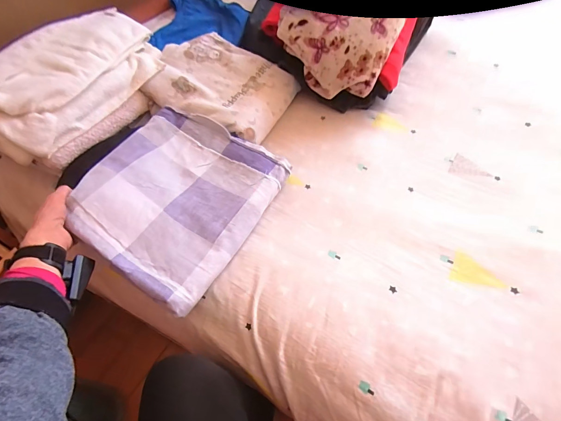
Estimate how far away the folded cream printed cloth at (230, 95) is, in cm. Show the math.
Opposite edges: (161, 52), (281, 116)
True size ≈ 29.0 cm
Apparent size = √((281 − 161)² + (116 − 52)²) = 136 px
Focal length ≈ 330 px
Depth = focal length × true size / apparent size = 330 × 29.0 / 136 = 70.4 cm
